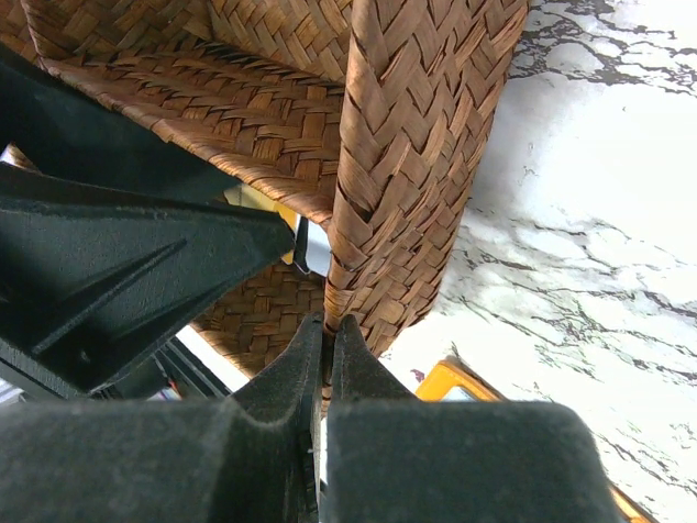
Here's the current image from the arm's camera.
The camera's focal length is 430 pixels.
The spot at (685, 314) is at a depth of 13.3 centimetres.
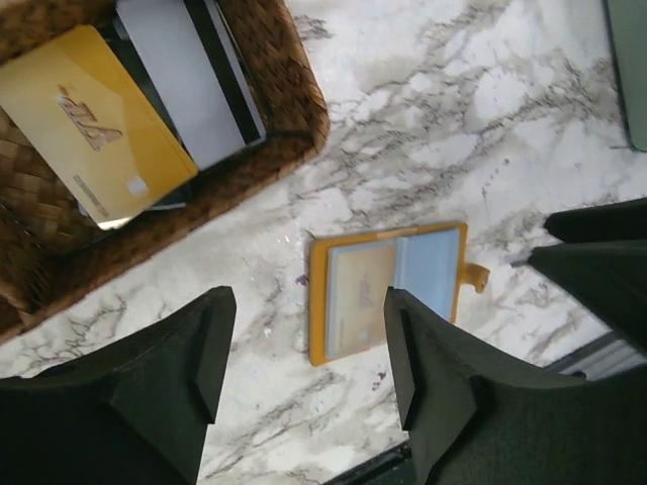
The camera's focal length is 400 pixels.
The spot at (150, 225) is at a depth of 20.3 centimetres.
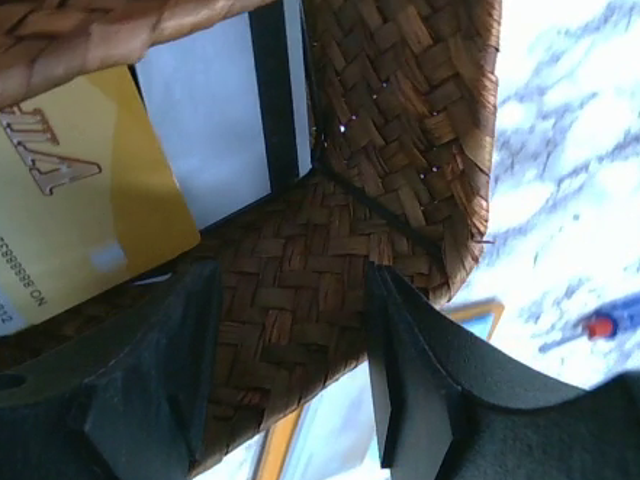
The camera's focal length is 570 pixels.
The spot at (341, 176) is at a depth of 18.4 centimetres.
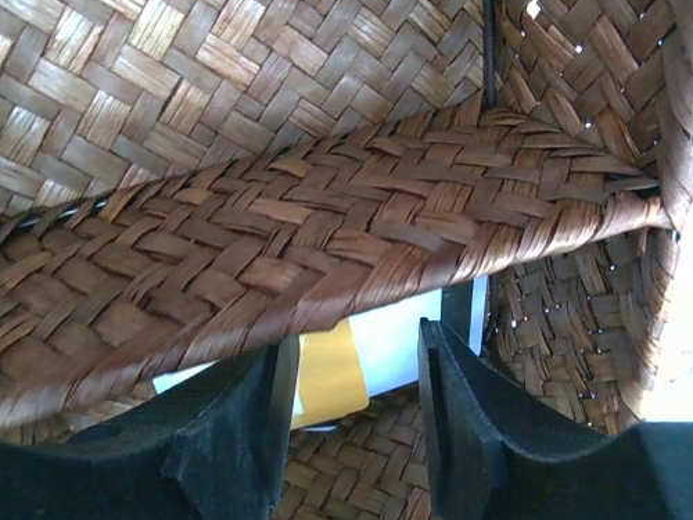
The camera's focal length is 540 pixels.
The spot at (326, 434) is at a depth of 23.0 centimetres.
